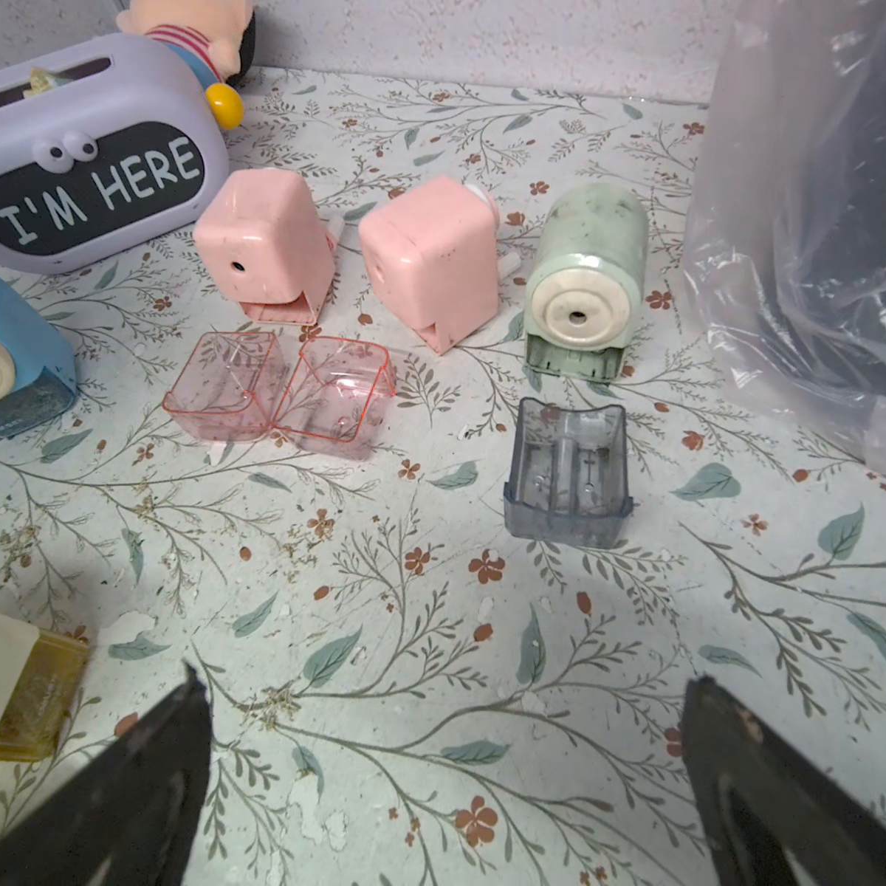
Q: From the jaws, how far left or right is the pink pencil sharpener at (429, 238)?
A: 1.3cm left
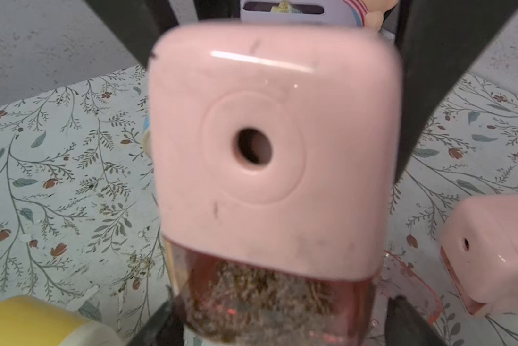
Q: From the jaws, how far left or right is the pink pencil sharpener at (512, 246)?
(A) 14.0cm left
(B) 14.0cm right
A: B
